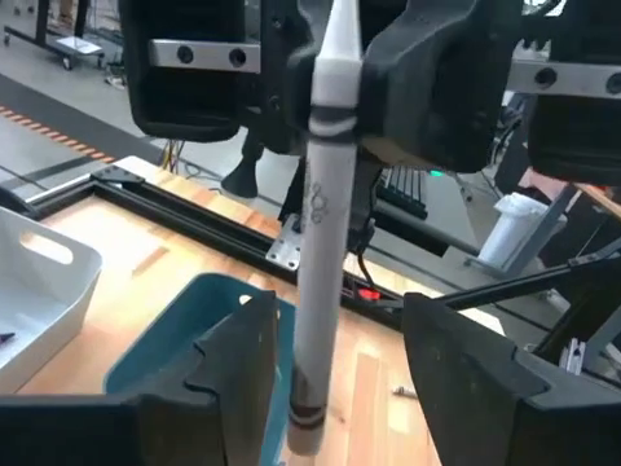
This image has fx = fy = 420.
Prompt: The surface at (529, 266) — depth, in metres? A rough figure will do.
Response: I'd say 3.59m.

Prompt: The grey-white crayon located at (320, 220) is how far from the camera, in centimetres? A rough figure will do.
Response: About 8cm.

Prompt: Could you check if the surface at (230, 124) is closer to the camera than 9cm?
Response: no

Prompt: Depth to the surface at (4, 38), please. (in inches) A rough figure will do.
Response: 142in.

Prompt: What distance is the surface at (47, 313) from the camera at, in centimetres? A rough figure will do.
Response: The surface at (47, 313) sits about 41cm away.

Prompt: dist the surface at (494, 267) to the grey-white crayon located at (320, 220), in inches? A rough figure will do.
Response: My estimate is 147in.

